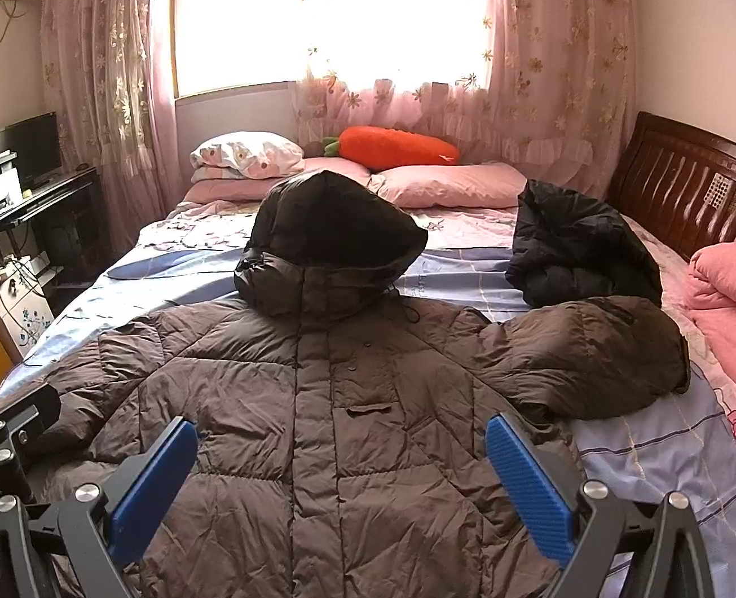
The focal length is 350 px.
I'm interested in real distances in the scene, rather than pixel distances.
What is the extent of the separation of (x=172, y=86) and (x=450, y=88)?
1291 millimetres

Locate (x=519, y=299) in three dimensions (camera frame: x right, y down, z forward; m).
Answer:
(0.302, -0.002, 0.655)

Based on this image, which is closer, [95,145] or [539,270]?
[539,270]

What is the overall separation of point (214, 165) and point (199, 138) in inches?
17.74

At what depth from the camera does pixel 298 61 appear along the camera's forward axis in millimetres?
1222

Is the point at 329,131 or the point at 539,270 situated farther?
the point at 329,131

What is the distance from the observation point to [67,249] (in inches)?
53.54

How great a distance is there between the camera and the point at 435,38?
1186 millimetres

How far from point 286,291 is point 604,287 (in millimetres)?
534

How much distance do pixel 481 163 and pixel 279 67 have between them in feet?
3.305

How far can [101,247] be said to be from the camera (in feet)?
4.985

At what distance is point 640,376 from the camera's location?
0.386 meters

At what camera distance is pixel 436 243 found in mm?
886

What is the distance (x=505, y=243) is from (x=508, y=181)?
50.3cm

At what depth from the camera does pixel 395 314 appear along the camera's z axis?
0.493m

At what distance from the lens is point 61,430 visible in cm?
24.1

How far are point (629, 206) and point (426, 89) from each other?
1.171 m

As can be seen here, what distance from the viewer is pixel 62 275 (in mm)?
1420

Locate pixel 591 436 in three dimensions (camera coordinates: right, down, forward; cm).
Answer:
(29.5, 17.1, 36.1)

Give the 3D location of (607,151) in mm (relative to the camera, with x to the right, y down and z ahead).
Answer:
(1213, -758, 1342)
